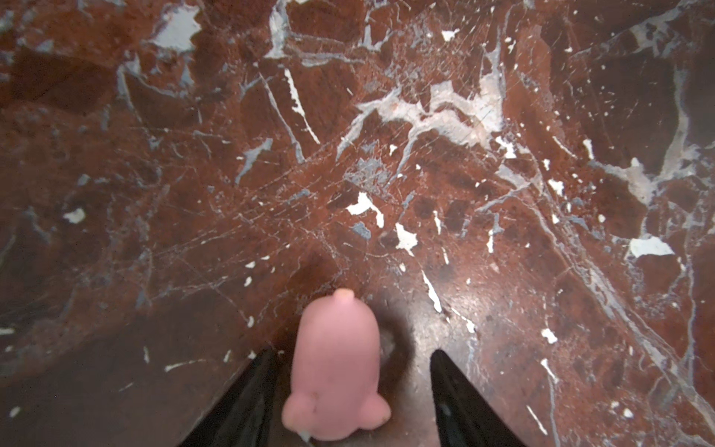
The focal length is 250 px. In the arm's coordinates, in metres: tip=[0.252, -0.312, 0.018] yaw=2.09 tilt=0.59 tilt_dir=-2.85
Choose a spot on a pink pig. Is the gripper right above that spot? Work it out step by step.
Pink pig: at (333, 404)
Where the gripper would land: (354, 367)
Gap right in the picture ≈ -0.009 m
Gap up in the picture ≈ -0.003 m
Picture right, in the arm's axes = (cos(yaw), sin(yaw)) = (cos(2.09), sin(2.09)) = (-0.496, 0.868)
Picture up, in the arm's axes = (-sin(yaw), cos(yaw)) = (-0.868, -0.496)
Move = gap right × picture right + gap up × picture up = -0.009 × (-0.496, 0.868) + (-0.003) × (-0.868, -0.496) = (0.007, -0.006) m
New position = tip + move = (0.252, -0.312) + (0.007, -0.006) = (0.259, -0.318) m
Length of the move = √(0.007² + (-0.006)²) = 0.009 m
Lined up (within 0.02 m)? 0.009 < 0.02, so yes
